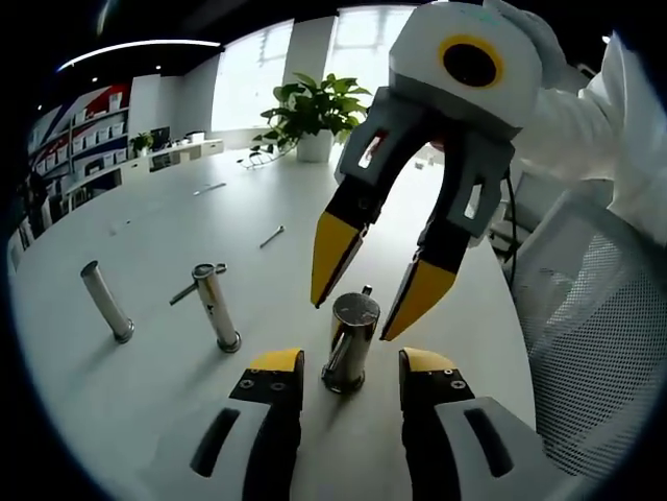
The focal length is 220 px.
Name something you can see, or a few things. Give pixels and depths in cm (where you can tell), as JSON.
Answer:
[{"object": "mesh chair", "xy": [593, 313]}, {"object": "potted plant", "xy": [318, 109], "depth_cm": 65.2}]

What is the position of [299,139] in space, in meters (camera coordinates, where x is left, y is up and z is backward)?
(0.160, 0.384, -0.652)

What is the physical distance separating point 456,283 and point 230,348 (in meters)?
0.226

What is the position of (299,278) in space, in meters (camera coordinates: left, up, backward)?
(0.045, -0.021, -0.202)

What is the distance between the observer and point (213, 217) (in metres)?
0.289

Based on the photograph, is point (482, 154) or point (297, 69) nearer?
point (482, 154)

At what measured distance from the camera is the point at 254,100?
8.353 ft

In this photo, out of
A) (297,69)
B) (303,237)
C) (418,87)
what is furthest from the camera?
(297,69)

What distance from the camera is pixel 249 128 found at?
9.128 ft

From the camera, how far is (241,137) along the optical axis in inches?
113.89

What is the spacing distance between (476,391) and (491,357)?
3.9 cm

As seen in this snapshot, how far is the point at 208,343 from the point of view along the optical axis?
12.4cm

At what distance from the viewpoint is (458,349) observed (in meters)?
0.149

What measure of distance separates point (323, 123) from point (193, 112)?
4.637 meters

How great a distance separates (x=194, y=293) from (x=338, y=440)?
0.163m

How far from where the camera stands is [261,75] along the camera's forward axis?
7.580 feet

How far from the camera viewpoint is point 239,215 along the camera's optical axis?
0.302 m

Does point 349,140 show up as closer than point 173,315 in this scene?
Yes
